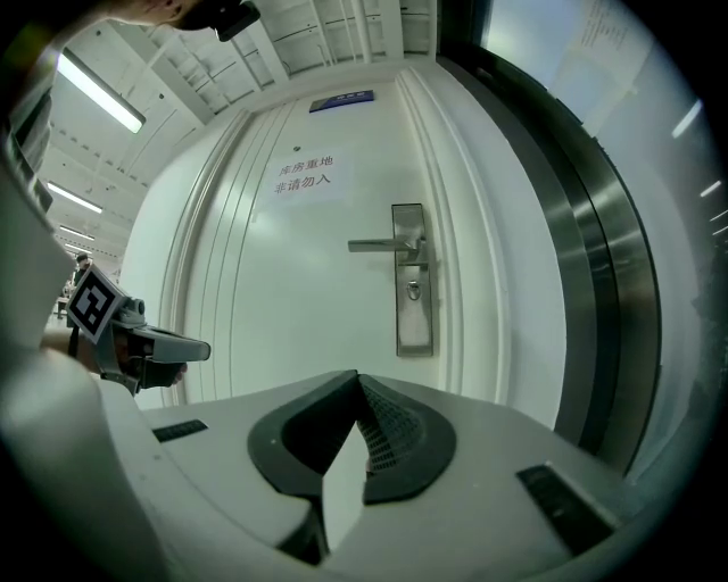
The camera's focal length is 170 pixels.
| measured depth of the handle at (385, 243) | 305 millimetres |
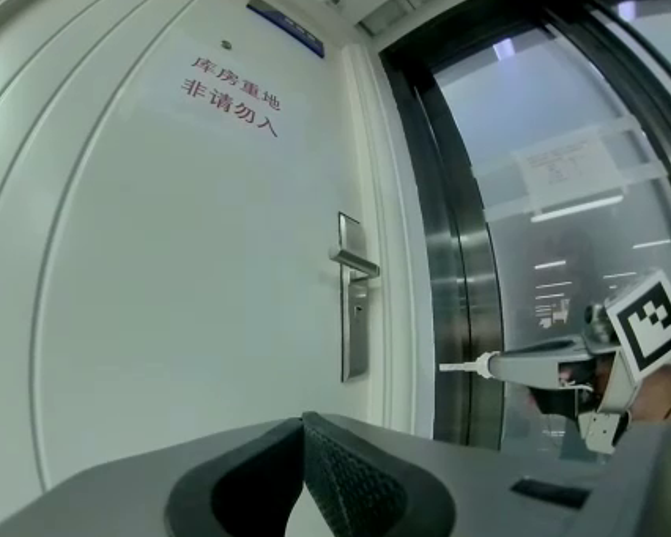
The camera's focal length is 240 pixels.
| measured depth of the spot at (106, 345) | 165 millimetres |
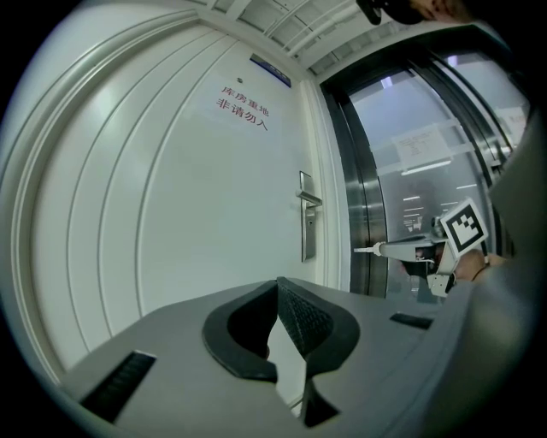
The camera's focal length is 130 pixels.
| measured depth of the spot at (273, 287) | 94 millimetres |
